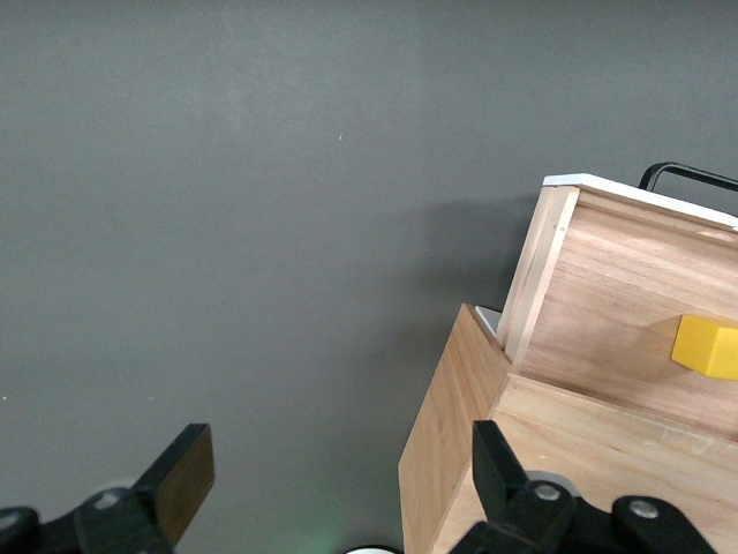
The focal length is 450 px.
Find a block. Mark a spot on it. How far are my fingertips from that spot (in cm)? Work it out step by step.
Where the fingertips would meet: at (344, 451), depth: about 16.4 cm
Block: at (706, 346), depth: about 42.2 cm
Forward = object depth - fingertip depth = 42.2 - 16.4 = 25.8 cm
Right of the fingertips: about 32.8 cm
Down from the fingertips: about 0.0 cm
Distance = sqrt(forward^2 + right^2 + down^2) = sqrt(25.8^2 + 32.8^2 + 0.0^2) = 41.7 cm
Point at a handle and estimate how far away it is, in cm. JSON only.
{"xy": [675, 167], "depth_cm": 39.5}
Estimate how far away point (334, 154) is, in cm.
52.6
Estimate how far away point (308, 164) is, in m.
0.529
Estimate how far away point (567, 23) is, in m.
0.488
